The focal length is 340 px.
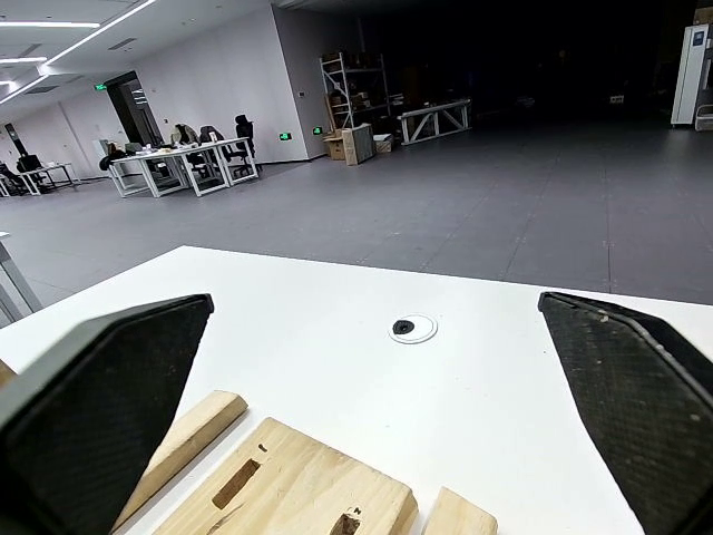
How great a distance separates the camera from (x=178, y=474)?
0.284m

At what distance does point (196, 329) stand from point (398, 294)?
382 mm

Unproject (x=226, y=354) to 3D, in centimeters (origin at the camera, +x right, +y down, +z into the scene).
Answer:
(-17.4, 8.6, 41.8)

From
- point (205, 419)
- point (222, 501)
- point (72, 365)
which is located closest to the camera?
point (72, 365)

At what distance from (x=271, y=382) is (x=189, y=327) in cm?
29.5

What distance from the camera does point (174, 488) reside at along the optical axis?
274mm

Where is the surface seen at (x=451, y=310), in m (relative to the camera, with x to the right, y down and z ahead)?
(0.102, 0.030, 0.406)

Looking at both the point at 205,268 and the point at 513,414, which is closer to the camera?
the point at 513,414

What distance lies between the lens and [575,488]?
0.218m

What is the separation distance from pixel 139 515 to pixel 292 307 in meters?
0.279

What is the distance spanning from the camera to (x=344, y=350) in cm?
38.2

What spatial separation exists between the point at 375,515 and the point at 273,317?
316 millimetres

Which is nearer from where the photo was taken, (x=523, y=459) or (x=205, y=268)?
(x=523, y=459)

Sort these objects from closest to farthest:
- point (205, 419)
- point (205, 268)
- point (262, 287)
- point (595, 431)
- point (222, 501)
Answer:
point (595, 431), point (222, 501), point (205, 419), point (262, 287), point (205, 268)

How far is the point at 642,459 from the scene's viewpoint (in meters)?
0.062

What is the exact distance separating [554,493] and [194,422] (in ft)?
0.940

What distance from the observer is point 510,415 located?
0.895ft

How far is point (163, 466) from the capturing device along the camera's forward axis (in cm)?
27.6

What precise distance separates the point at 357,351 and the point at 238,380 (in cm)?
13.3

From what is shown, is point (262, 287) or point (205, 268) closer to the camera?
point (262, 287)

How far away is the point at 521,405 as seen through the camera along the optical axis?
0.278 m

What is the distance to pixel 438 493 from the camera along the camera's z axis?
232 millimetres

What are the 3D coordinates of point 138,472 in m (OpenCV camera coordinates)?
(-0.044, 0.036, 0.065)
